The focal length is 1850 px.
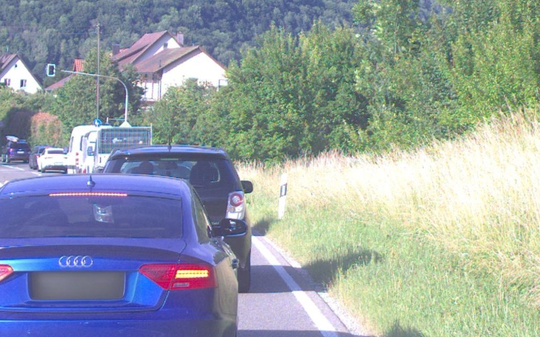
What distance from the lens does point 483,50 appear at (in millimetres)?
43353

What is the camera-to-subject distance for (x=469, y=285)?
17.6 m

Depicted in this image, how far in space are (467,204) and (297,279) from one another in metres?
3.21

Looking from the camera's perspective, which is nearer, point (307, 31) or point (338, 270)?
point (338, 270)

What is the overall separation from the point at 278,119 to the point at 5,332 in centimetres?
6809

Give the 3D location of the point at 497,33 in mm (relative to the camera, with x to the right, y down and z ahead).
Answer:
(5438, -3219, 44216)

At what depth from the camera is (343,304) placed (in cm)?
1906

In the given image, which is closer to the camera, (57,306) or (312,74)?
(57,306)

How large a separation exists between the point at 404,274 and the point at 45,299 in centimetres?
851

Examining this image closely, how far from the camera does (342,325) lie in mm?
16536

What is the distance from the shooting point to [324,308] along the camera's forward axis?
18409mm

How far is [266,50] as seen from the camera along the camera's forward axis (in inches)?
3146

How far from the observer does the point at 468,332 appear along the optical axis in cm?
1359

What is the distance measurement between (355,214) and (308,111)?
44288 millimetres

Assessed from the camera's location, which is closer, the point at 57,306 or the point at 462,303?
the point at 57,306

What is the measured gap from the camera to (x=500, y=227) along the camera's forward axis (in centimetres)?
2193

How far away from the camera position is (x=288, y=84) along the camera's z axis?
7795cm

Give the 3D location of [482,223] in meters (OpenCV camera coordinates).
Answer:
(2.63, 0.68, 22.87)

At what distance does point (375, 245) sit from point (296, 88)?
171 ft

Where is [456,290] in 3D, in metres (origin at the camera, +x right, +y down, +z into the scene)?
(1.74, 1.14, 17.23)

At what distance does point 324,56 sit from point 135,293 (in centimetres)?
6945

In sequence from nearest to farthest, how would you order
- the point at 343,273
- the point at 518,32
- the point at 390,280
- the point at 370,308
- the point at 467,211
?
the point at 370,308
the point at 390,280
the point at 343,273
the point at 467,211
the point at 518,32

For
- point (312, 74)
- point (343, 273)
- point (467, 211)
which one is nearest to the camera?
point (343, 273)
